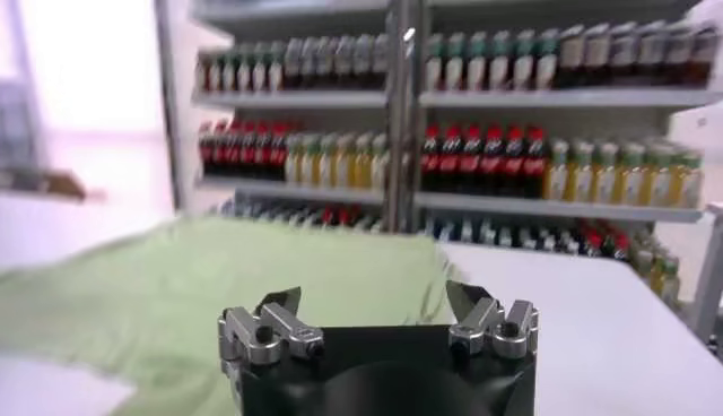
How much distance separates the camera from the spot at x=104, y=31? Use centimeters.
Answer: 217.5 cm
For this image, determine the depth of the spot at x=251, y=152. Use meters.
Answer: 1.122 m
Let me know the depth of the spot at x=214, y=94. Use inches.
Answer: 46.2 in
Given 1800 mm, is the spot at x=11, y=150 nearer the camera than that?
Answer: Nope
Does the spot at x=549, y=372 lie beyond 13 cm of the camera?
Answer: Yep
